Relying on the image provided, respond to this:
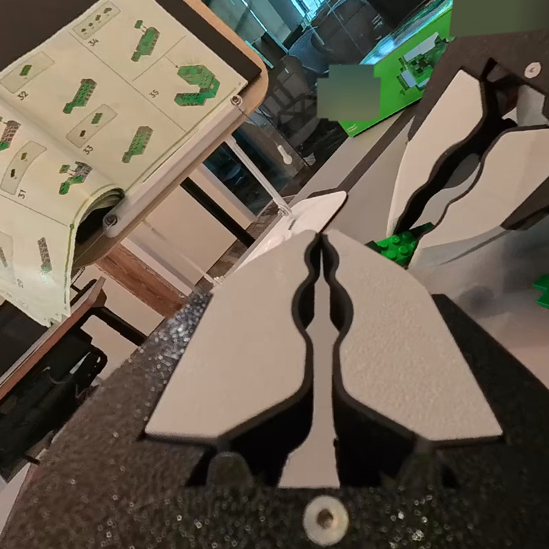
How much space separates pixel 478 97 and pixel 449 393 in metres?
0.149

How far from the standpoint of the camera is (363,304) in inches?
3.58

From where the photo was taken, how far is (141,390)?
3.00 inches

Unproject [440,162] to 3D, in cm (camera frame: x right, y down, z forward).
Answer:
(8.3, -5.6, 17.3)

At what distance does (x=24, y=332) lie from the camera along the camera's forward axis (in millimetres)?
2428

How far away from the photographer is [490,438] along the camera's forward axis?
6.0 cm

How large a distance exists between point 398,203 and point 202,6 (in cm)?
41.0

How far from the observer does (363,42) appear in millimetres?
3325

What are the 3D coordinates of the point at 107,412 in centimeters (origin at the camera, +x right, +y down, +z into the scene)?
(-2.9, 2.4, 7.3)

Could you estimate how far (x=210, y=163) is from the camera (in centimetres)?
411.3

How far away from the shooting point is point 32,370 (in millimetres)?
1597

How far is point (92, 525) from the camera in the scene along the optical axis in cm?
5.8
